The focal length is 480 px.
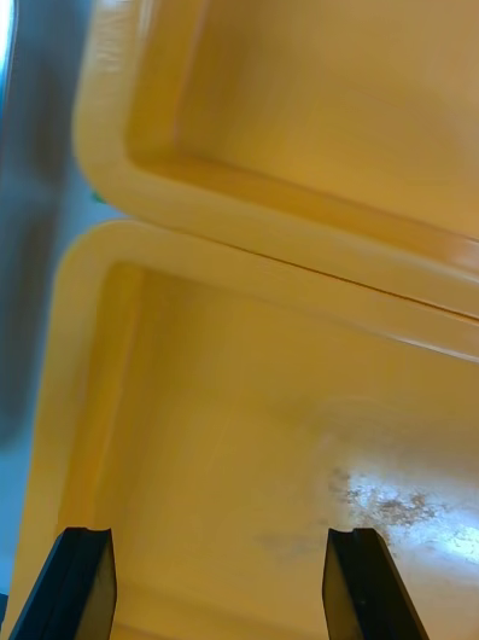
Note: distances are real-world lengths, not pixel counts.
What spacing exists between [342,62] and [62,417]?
180 millimetres

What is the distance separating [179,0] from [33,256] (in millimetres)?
131

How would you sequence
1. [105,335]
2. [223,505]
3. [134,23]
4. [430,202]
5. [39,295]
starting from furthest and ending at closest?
[223,505] → [39,295] → [430,202] → [105,335] → [134,23]

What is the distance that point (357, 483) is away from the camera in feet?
0.870

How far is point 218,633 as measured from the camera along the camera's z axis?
1.031 ft

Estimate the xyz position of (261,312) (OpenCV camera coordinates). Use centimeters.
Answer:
(1.0, -0.4, 23.1)

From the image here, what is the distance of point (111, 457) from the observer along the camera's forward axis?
0.266 meters

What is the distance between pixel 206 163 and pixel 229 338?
84mm

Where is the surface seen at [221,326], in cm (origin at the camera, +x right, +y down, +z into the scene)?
(-0.9, 0.3, 23.5)

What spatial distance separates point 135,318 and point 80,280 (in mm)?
74

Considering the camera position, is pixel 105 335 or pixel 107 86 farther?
pixel 105 335

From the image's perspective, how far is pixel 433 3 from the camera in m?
0.183

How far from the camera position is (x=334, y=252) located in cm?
15.5

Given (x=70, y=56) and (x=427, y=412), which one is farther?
(x=427, y=412)

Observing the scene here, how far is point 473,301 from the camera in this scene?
160 mm

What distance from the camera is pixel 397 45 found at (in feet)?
0.619

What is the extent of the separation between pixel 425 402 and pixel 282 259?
0.442ft

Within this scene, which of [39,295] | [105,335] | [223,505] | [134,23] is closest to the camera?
[134,23]

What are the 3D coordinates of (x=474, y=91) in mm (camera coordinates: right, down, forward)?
(96, -93, 194)

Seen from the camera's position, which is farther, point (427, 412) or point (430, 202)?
point (427, 412)

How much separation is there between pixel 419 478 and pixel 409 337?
13.3 centimetres

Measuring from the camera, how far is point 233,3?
0.608 ft

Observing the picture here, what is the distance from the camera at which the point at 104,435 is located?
0.849 feet
